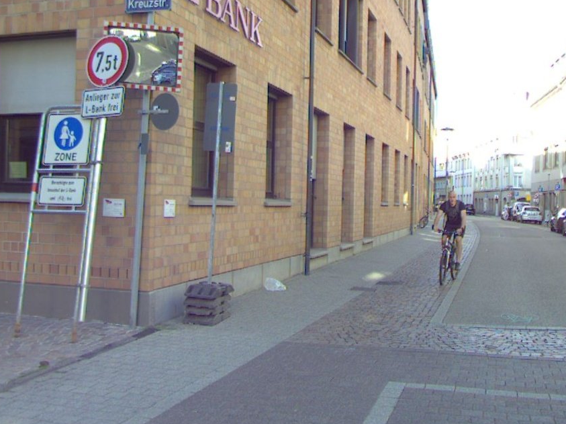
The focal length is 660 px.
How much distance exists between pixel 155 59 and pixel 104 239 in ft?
7.22

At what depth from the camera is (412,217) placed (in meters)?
36.5

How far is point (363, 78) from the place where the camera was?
2050 cm

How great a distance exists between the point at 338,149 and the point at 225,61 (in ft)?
28.2

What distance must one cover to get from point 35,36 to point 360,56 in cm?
1272

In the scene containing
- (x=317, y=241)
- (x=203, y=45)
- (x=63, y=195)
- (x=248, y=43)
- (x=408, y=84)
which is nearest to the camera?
(x=63, y=195)

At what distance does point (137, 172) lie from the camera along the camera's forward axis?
7.83 metres

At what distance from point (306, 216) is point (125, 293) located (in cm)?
729

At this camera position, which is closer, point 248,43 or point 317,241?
point 248,43

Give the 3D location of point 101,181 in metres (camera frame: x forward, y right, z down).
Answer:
(8.09, -2.23, -0.37)

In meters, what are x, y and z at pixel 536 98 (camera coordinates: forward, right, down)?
(70.03, 26.82, -11.63)

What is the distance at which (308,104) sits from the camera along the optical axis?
546 inches

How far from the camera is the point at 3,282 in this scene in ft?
28.3

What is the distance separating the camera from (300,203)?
1421 cm

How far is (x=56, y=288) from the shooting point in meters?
8.25

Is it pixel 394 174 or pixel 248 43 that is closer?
pixel 248 43

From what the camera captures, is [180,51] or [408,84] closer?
[180,51]

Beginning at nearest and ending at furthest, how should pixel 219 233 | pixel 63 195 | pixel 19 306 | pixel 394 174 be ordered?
1. pixel 63 195
2. pixel 19 306
3. pixel 219 233
4. pixel 394 174

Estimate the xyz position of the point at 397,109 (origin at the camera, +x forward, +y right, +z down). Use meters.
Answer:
(27.30, 4.71, -4.10)

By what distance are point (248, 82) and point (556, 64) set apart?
60383mm

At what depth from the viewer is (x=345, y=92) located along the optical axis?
18.0 meters

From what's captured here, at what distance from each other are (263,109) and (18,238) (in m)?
6.77

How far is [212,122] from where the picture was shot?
8578mm
